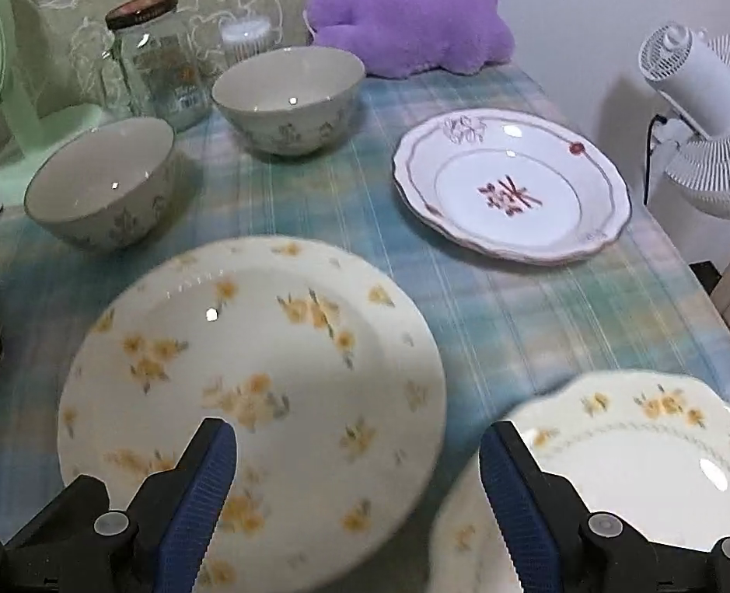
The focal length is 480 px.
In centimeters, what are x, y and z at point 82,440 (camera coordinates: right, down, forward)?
(-14.8, 7.5, 21.0)

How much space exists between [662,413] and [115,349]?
0.305 meters

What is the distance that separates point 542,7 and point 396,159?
413mm

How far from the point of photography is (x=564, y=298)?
29.4cm

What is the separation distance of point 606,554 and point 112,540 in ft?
0.275

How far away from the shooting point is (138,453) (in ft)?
0.737

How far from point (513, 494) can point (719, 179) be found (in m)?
0.626

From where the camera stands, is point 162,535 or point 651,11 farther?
point 651,11

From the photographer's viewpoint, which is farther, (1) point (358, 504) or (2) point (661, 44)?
(2) point (661, 44)

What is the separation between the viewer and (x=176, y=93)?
409mm

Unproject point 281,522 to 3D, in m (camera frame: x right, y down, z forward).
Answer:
(-0.037, 0.101, 0.196)

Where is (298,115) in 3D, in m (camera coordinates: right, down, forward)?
(-0.048, -0.132, 0.328)

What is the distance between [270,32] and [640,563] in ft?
1.701

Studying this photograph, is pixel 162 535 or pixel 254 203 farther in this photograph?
pixel 254 203

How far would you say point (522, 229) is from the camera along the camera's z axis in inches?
12.79

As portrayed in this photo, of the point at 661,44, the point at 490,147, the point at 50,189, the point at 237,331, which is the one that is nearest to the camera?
the point at 237,331

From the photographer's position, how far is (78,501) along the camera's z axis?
114mm

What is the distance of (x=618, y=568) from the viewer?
6.1 centimetres

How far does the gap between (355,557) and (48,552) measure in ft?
0.449

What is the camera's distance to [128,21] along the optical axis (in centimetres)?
33.9

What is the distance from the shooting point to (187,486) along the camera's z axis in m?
0.085

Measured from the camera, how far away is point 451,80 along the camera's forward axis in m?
0.483

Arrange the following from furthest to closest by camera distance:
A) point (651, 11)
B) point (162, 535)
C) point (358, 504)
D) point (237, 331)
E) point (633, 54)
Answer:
point (633, 54) > point (651, 11) > point (237, 331) > point (358, 504) > point (162, 535)
